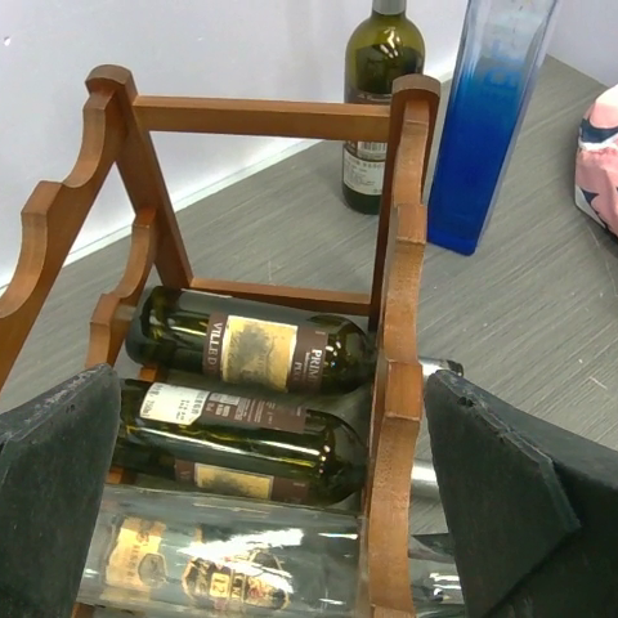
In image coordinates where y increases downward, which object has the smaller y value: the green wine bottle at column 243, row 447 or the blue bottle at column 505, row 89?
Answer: the blue bottle
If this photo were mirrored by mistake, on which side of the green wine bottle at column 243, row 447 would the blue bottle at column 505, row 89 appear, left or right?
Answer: left
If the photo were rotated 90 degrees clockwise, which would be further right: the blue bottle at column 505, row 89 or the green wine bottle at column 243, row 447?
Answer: the blue bottle
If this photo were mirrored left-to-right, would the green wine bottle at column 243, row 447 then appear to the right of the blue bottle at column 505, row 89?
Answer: yes
